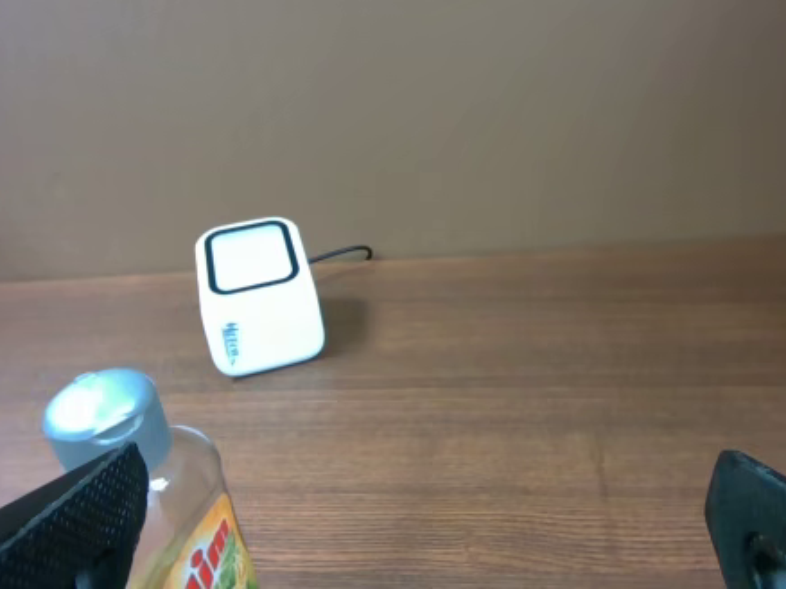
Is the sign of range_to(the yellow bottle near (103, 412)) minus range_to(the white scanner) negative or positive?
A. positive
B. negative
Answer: B
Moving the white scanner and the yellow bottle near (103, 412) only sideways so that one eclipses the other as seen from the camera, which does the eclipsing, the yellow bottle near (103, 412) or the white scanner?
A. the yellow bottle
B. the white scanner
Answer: A
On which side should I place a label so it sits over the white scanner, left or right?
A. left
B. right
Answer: A
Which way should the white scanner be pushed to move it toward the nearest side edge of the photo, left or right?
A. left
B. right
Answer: A
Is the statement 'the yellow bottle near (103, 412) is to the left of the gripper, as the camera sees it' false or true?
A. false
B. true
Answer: B
